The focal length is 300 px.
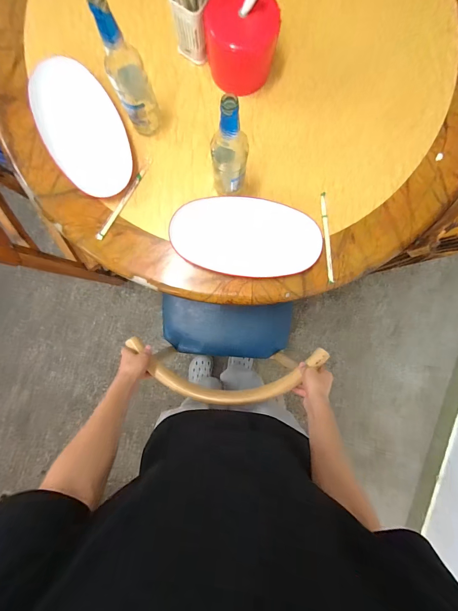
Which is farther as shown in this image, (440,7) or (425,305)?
(425,305)

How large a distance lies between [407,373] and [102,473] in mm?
1492

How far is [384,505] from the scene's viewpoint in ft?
4.636

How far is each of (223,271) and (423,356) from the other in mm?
1304

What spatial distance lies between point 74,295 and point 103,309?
0.156 meters

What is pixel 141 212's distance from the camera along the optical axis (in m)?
0.720

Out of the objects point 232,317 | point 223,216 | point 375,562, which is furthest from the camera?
point 232,317

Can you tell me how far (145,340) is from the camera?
4.817ft

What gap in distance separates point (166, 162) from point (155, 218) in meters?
0.135

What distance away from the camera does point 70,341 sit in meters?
1.491

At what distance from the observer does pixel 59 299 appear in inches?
58.24

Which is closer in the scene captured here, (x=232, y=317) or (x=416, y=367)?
(x=232, y=317)

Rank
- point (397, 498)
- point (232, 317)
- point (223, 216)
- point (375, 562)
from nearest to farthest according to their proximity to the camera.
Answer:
1. point (375, 562)
2. point (223, 216)
3. point (232, 317)
4. point (397, 498)

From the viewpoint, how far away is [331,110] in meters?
0.727

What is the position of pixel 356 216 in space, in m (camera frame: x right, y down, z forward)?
(0.311, -0.216, 0.725)

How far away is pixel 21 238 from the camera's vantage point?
0.811 meters

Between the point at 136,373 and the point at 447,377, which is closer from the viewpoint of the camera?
the point at 136,373

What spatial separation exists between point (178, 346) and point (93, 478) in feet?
2.097

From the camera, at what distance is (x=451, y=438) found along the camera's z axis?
137.3cm

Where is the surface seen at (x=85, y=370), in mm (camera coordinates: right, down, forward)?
(-713, 322, 1489)

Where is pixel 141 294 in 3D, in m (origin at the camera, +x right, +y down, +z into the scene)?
(-0.437, -0.054, 1.487)

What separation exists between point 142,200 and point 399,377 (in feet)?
4.686

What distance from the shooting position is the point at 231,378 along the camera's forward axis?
1.283 metres
